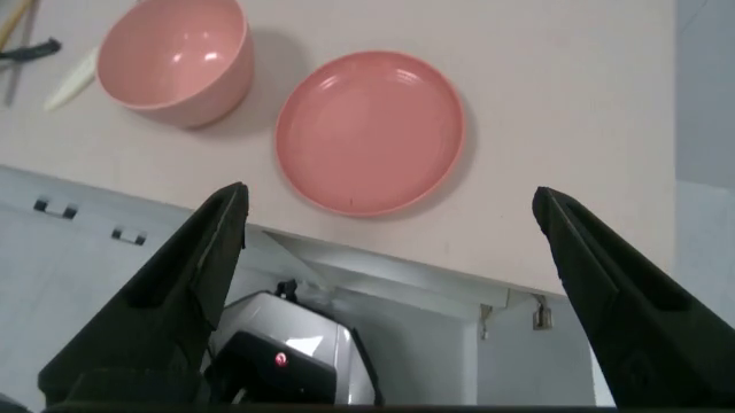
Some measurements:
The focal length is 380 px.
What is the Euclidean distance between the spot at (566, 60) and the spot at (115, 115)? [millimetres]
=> 499 millimetres
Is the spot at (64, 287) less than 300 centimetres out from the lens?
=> yes
